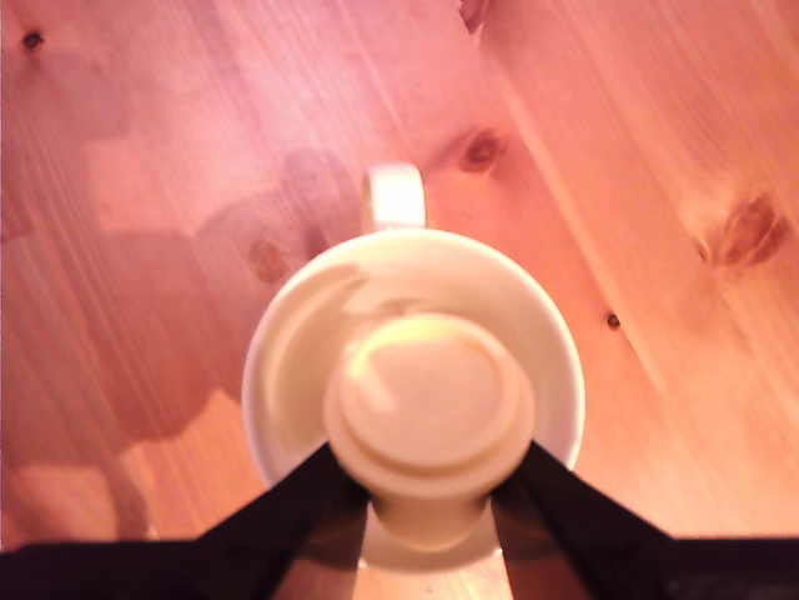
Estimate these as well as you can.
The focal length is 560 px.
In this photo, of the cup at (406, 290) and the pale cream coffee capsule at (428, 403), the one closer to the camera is the pale cream coffee capsule.
